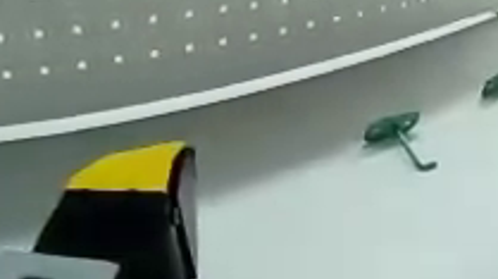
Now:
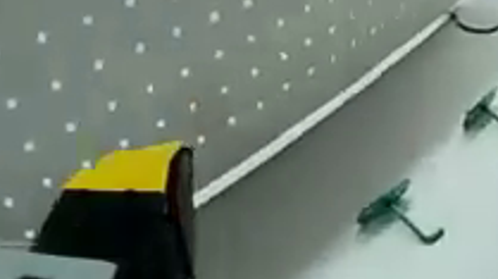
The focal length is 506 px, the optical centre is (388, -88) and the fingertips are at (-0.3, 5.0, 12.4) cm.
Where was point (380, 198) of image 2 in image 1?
[388, 121]
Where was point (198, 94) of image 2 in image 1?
[231, 31]
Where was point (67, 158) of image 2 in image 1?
[106, 49]
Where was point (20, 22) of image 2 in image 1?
out of view
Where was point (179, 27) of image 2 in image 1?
out of view
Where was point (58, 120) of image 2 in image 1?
[107, 16]
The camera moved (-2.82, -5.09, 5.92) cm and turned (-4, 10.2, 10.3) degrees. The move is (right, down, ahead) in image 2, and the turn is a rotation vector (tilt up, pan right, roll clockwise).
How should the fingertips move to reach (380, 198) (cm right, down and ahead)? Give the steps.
In image 1: (388, 121)
Lens distortion: too large to triangulate
Depth ~ 27.6 cm
Right of the camera ~ -0.5 cm
Down from the camera ~ 17.6 cm
Offset = (right, down, depth) - fingertips = (-0.5, 17.6, 27.6) - (-0.3, 5.0, 12.4) = (-0.2, 12.6, 15.2) cm
Would closing now pinch that exact spot? no
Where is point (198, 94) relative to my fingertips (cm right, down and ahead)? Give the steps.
In image 1: (231, 31)
Lens distortion: too large to triangulate
Depth ~ 27.1 cm
Right of the camera ~ -11.2 cm
Down from the camera ~ 10.7 cm
Offset = (right, down, depth) - fingertips = (-11.2, 10.7, 27.1) - (-0.3, 5.0, 12.4) = (-10.9, 5.7, 14.7) cm
Would closing now pinch that exact spot? no
